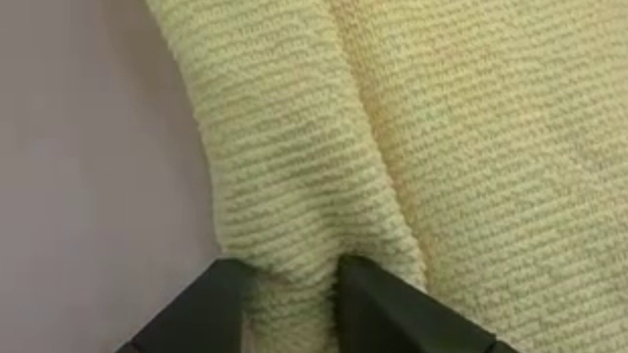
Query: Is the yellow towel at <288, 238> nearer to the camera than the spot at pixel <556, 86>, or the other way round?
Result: Closer: the yellow towel at <288, 238>
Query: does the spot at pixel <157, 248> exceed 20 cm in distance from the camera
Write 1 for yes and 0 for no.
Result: 0
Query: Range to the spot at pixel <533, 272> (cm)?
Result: I'd say 10.9 cm.
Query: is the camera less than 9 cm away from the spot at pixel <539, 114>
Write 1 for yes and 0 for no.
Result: 0
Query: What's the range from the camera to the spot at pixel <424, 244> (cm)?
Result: Approximately 10.7 cm.
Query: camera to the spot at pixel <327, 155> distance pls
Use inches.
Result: Somewhere near 3.9 in.
